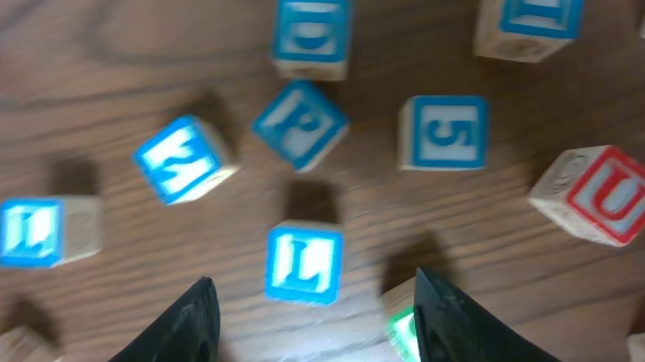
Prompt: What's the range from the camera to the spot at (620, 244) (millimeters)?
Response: 152 millimeters

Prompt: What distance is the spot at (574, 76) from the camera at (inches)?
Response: 7.2 inches

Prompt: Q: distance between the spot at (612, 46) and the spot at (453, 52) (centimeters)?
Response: 7.4 centimeters

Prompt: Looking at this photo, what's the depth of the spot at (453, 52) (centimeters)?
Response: 18.6 centimeters

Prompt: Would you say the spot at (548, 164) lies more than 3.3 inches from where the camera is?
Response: yep

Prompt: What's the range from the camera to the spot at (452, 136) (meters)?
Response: 0.155 meters

